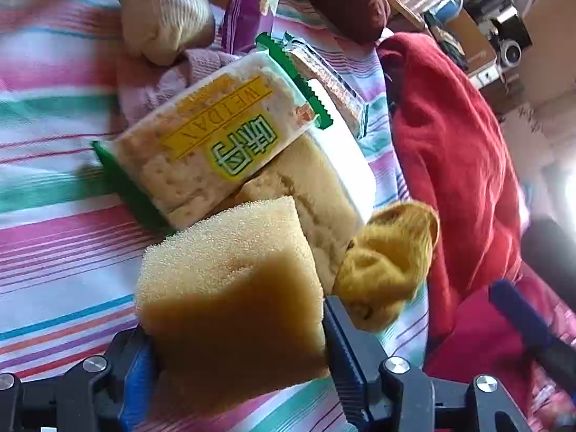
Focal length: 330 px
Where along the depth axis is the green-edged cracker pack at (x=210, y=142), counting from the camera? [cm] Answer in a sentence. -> In camera coordinates, the green-edged cracker pack at (x=210, y=142) has a depth of 13.6 centimetres.
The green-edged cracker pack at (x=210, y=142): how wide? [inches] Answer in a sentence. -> A gripper closing on the green-edged cracker pack at (x=210, y=142) needs an opening of about 1.9 inches.
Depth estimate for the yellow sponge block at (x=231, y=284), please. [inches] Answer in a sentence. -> The yellow sponge block at (x=231, y=284) is at a depth of 3.3 inches.
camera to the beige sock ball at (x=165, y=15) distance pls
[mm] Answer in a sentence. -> In camera coordinates, the beige sock ball at (x=165, y=15) has a depth of 146 millimetres.
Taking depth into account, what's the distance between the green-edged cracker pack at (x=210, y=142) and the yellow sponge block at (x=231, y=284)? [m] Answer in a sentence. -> A string stretched from the green-edged cracker pack at (x=210, y=142) to the yellow sponge block at (x=231, y=284) would measure 0.072 metres.
